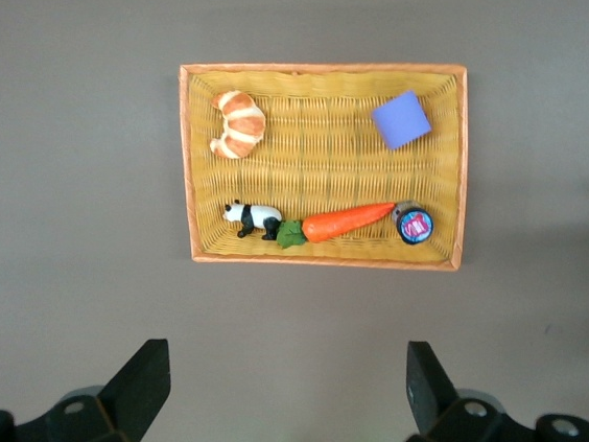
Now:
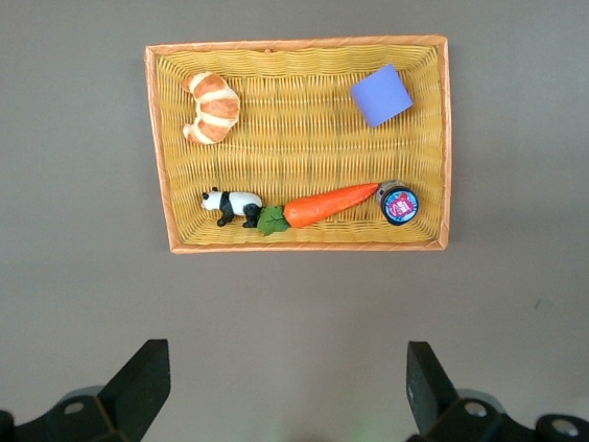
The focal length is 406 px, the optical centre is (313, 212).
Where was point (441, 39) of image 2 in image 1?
[460, 68]
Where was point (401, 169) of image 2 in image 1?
[417, 191]
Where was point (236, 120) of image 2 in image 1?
[261, 137]
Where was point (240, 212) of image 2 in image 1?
[260, 225]
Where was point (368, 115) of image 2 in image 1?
[387, 137]
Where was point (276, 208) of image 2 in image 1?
[294, 222]
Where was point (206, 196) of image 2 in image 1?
[228, 208]
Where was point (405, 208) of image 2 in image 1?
[420, 228]
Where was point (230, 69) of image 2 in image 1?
[258, 89]
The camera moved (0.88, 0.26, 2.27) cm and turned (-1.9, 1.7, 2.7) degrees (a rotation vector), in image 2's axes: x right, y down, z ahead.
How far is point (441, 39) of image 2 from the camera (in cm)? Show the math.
Same point in image 1: (460, 68)
Lens distortion: small
Without the rotation = (460, 68) rotated by (1.9, -1.7, -2.7) degrees = (441, 48)
Disparity in y = 48 - 39 = 9 px, too small to triangulate
Depth by eye ≈ 50.9 cm
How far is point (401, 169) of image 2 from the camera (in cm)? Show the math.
Same point in image 1: (417, 191)
Lens distortion: small
Without the rotation = (417, 191) rotated by (1.9, -1.7, -2.7) degrees = (403, 173)
Disparity in y = 173 - 169 = 4 px, too small to triangulate
Depth by eye ≈ 60.1 cm
